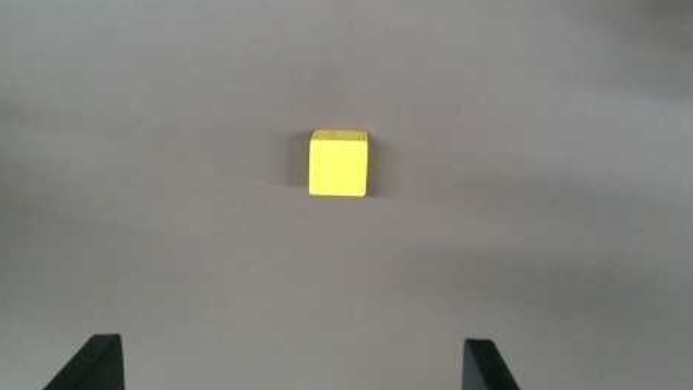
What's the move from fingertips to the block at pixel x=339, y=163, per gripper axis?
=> right 0.6 inches / up 0.2 inches / forward 13.0 inches
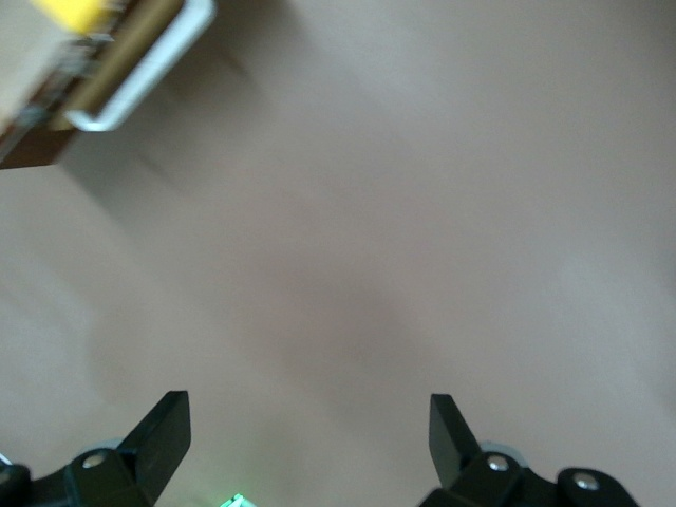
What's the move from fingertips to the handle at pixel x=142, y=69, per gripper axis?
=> left 6.6 inches / up 8.0 inches / forward 9.0 inches
